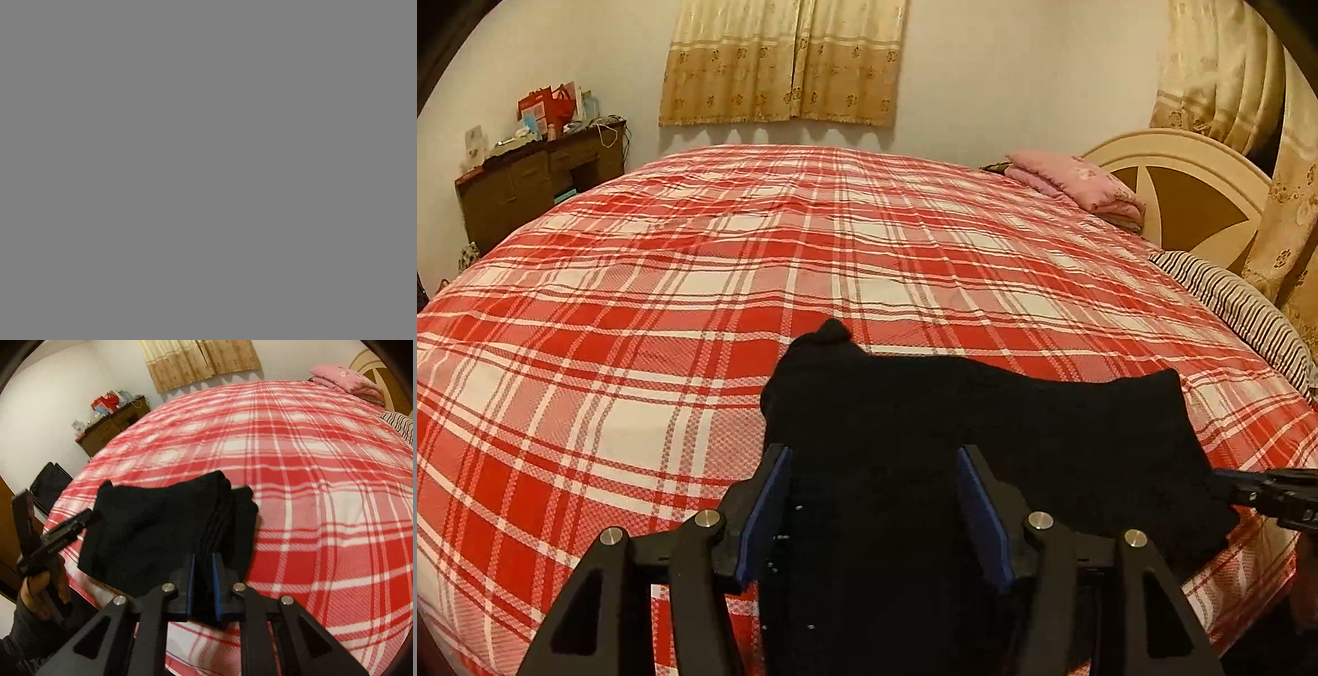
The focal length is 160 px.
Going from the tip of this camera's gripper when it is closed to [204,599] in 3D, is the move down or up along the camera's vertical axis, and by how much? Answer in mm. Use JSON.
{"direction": "down", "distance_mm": 33}

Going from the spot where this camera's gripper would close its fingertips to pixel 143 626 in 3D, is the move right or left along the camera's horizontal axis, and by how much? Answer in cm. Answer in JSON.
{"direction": "left", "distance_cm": 2.5}

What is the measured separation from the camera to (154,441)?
0.45m

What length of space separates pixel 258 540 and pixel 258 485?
7.7cm

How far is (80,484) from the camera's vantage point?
1.586 ft

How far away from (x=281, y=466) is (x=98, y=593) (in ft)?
1.18

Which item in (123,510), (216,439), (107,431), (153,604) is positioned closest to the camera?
(153,604)

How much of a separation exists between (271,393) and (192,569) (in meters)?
0.77

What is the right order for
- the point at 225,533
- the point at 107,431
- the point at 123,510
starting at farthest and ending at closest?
the point at 107,431 → the point at 123,510 → the point at 225,533

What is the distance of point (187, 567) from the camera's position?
10.1cm

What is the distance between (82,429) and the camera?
1.44 m

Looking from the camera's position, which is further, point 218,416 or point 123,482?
point 218,416

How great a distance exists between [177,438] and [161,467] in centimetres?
14.1

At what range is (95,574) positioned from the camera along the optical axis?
191 millimetres

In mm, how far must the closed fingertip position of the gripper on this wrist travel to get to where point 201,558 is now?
5

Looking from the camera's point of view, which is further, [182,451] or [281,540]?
[182,451]

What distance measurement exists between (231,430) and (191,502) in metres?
0.26

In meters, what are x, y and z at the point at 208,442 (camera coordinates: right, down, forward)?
(0.015, -0.160, 0.319)

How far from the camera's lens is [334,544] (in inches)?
4.08

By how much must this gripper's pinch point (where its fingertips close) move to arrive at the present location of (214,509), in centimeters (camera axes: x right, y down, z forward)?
(1.1, -4.3, 2.4)

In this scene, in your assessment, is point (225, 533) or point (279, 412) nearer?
point (225, 533)

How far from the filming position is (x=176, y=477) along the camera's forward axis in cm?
27.6

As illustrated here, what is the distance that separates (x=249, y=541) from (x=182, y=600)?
0.10 metres

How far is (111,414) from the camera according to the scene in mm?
1534

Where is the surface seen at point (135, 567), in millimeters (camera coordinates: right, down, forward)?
(-77, 60, 166)

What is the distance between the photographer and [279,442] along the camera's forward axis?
0.24 meters

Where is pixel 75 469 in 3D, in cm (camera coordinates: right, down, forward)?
(-179.8, -66.6, 163.0)
